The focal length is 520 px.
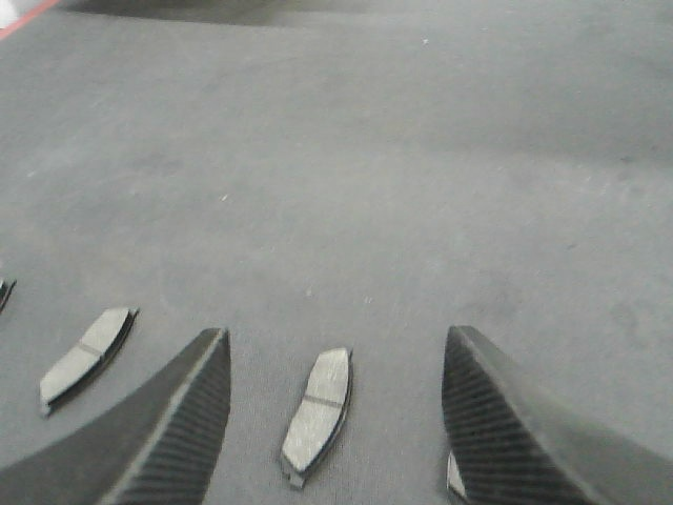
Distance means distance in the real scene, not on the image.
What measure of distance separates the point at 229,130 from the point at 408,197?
27.5cm

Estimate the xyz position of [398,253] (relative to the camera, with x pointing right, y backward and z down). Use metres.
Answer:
(0.061, -0.515, 0.017)

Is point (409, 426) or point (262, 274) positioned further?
point (262, 274)

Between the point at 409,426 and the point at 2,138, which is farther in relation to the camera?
the point at 2,138

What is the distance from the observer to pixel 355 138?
656mm

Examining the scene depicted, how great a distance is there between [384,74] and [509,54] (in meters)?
0.182

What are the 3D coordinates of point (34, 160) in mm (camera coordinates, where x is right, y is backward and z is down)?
(-406, -700, -101)

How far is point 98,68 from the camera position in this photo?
34.14 inches

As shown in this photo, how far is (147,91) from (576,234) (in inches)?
25.06

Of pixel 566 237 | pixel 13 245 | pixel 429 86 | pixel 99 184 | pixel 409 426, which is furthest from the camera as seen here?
pixel 429 86

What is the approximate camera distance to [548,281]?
471 mm

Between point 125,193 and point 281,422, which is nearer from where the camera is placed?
point 281,422

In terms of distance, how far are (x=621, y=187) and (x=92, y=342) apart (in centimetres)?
54.0

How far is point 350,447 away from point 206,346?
31.3 centimetres

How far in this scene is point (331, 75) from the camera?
0.768 m

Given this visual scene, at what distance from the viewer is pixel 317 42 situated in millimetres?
846

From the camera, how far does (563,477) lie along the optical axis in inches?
2.69

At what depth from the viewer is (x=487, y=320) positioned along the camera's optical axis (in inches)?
17.71

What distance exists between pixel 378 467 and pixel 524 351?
0.495ft

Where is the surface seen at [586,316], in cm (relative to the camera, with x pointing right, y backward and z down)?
(21.0, -44.2, 6.8)

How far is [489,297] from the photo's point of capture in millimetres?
467

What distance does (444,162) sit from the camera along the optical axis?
0.603 m

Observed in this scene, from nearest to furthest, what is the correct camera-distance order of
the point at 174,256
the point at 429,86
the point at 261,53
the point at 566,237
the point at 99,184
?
the point at 566,237 < the point at 174,256 < the point at 99,184 < the point at 429,86 < the point at 261,53
